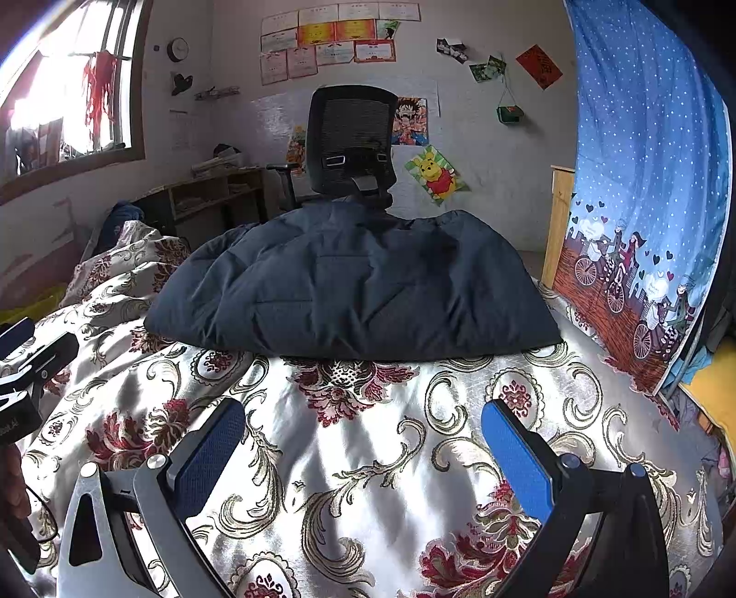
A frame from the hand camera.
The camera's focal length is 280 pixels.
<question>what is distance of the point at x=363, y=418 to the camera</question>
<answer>27.9 cm.</answer>
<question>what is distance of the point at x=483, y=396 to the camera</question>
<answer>25.8 cm.</answer>
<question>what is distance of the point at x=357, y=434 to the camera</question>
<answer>26.2 cm.</answer>
